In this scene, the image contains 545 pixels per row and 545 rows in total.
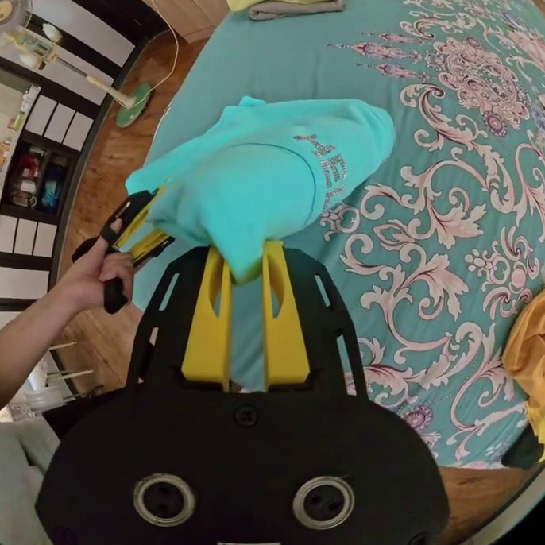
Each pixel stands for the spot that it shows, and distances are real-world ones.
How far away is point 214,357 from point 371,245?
25.3 centimetres

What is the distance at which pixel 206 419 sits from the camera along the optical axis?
4.7 centimetres

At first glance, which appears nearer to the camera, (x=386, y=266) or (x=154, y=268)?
(x=386, y=266)

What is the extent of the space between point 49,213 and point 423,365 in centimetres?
284.9

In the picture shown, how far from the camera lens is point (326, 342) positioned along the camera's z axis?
0.241 feet

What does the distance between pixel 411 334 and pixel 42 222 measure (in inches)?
111.07

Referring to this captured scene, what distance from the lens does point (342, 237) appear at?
0.917 ft

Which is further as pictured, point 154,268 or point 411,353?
point 154,268

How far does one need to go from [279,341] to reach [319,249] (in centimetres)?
23.0

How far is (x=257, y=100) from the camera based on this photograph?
12.20 inches

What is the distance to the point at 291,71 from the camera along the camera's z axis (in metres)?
0.30

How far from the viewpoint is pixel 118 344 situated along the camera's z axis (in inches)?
54.84

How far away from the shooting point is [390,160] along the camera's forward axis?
0.26 m

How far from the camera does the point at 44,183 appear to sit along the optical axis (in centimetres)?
136.6

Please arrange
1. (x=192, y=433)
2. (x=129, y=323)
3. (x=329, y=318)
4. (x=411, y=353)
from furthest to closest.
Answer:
(x=129, y=323), (x=411, y=353), (x=329, y=318), (x=192, y=433)

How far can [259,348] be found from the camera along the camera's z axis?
0.31 m

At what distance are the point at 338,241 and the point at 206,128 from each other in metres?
0.33

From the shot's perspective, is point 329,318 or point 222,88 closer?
point 329,318

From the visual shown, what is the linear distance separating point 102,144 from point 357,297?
7.884ft

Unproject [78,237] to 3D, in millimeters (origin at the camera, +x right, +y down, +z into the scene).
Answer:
(-1841, -285, 1605)

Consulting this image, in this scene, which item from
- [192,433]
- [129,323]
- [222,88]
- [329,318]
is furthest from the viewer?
[129,323]

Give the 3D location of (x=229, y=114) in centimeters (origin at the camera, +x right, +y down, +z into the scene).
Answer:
(-6.7, -26.2, 31.1)

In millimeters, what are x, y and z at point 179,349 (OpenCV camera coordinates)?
(-29, 25, 66)
